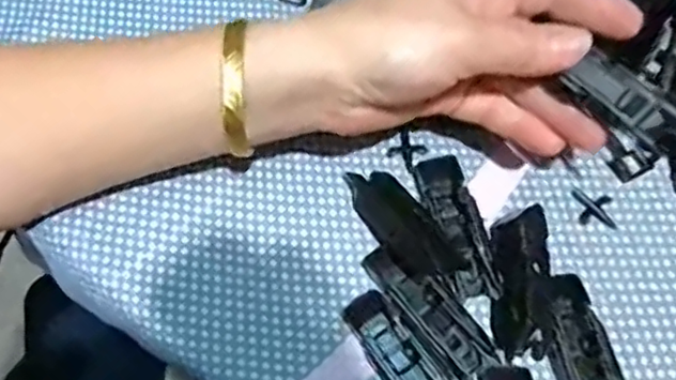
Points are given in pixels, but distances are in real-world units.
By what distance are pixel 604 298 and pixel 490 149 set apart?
83 mm

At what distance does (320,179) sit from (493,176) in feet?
0.270

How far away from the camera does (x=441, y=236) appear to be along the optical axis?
0.314m

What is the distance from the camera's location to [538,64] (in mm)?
261

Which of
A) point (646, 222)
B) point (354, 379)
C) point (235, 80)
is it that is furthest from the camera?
point (646, 222)

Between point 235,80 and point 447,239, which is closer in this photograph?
point 235,80

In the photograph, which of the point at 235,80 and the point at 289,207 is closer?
the point at 235,80

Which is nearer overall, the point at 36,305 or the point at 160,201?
the point at 160,201

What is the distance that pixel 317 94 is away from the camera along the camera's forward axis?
25.1cm

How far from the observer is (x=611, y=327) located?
30.9cm

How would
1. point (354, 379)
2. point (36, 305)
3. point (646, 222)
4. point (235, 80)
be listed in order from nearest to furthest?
1. point (235, 80)
2. point (354, 379)
3. point (646, 222)
4. point (36, 305)

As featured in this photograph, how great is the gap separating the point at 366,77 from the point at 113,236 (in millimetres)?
144

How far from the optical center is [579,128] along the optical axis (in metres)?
0.287

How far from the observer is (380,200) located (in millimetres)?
322

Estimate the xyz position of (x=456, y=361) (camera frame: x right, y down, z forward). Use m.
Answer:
(0.049, 0.072, 0.294)

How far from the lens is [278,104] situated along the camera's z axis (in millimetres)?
256

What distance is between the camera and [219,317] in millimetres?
297

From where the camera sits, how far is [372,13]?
0.242 metres

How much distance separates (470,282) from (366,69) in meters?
0.115

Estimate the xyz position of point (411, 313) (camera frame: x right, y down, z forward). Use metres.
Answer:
(0.031, 0.054, 0.300)

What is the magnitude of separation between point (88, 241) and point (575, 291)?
217 millimetres

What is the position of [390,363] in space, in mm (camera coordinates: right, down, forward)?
(22, 75, 296)

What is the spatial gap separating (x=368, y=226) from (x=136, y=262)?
0.109 meters
